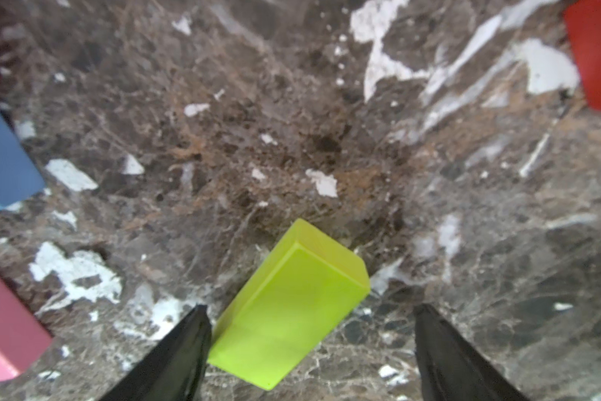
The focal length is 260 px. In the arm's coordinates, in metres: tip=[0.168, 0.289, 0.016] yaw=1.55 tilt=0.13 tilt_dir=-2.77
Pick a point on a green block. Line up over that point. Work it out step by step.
Green block: pixel (288, 309)
Going straight down, the gripper lands at: (312, 320)
Gap right in the image ≈ -0.007 m
Gap up in the image ≈ 0.013 m
Image right, in the arm's axes = (cos(yaw), sin(yaw)) = (cos(1.55), sin(1.55)) = (0.021, 1.000)
Image up, in the arm's axes = (-sin(yaw), cos(yaw)) = (-1.000, 0.021)
Move = gap right × image right + gap up × image up = -0.007 × (0.021, 1.000) + 0.013 × (-1.000, 0.021) = (-0.013, -0.007) m
Target = tip + move = (0.168, 0.289) + (-0.013, -0.007) = (0.155, 0.282) m
Distance to move = √((-0.013)² + (-0.007)²) = 0.015 m
Lined up already (within 0.02 m)? 0.015 < 0.02, so yes
